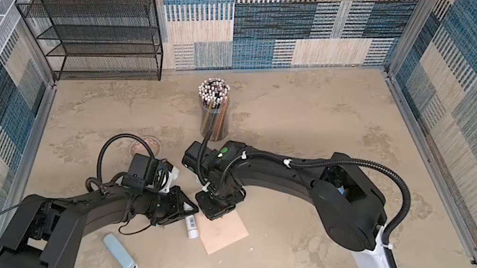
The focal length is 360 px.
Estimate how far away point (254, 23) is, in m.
1.13
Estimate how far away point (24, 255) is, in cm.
46.4
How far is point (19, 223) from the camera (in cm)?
47.9
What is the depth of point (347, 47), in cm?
120.4
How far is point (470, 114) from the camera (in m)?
0.91
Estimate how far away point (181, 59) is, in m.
1.23
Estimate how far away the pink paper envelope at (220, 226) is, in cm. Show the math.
Physical size: about 10.4 cm
Opposite edges: (201, 235), (239, 217)
Size in pixels = sqrt((239 - 201)^2 + (235 - 217)^2) = 42 px
Depth = focal length * physical size / size in pixels = 360 * 10.4 / 42 = 89.1 cm
